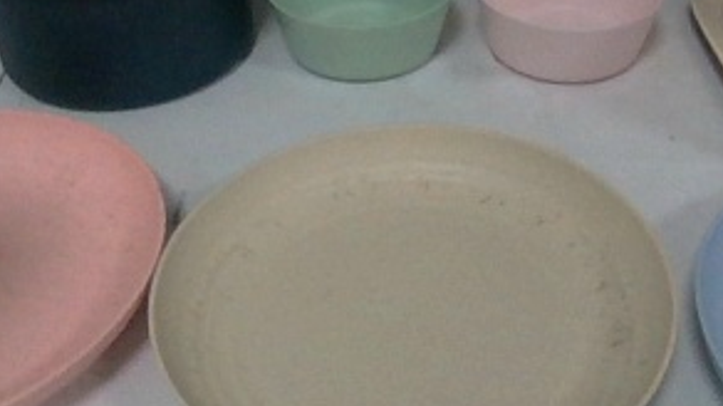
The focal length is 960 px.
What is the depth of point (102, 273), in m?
0.453
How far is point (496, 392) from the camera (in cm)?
40.4
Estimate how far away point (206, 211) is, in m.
0.458
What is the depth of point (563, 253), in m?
0.467
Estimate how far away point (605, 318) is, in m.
0.434
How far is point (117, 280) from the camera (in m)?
0.445
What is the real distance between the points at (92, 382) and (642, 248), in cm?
25.0
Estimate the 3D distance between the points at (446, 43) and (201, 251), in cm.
24.5
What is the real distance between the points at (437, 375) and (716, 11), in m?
0.317
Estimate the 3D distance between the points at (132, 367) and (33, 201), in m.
0.132
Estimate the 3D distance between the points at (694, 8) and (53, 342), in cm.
44.3
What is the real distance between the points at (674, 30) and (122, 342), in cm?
41.5
